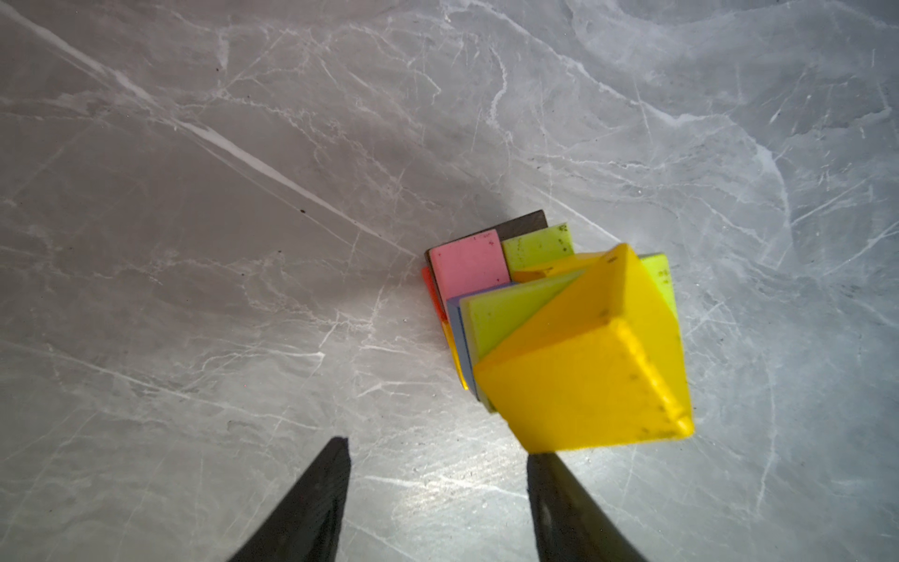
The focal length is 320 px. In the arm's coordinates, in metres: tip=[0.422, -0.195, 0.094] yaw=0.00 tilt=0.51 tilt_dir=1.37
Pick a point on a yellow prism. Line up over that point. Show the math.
Yellow prism: at (582, 381)
Spot straight below the gripper: (418, 379)
Gap right in the picture ≈ 0.029 m
Gap up in the picture ≈ 0.029 m
Picture right, in the arm's axes = (cos(yaw), sin(yaw)) = (cos(0.00), sin(0.00)) = (1.000, 0.000)
Picture up, in the arm's axes = (-sin(yaw), cos(yaw)) = (0.000, 1.000)
Move = gap right × picture right + gap up × picture up = 0.029 × (1.000, 0.000) + 0.029 × (0.000, 1.000) = (0.029, 0.029) m
New position = tip + move = (0.422, -0.195) + (0.029, 0.029) = (0.451, -0.166) m
Length of the move = √(0.029² + 0.029²) = 0.041 m
Lined up already (within 0.02 m)? 0.041 ≥ 0.02, so no
